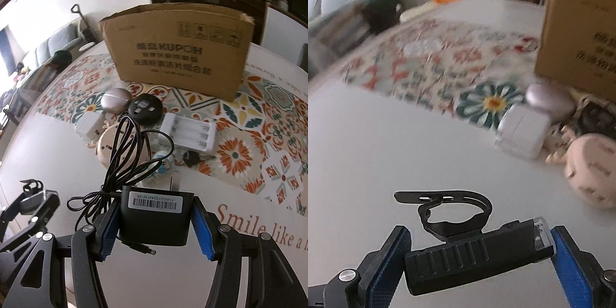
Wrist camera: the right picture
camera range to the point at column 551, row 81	302 millimeters
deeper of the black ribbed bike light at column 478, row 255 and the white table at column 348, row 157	The white table
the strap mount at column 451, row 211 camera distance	190 millimeters
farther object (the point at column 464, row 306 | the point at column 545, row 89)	The point at column 545, row 89
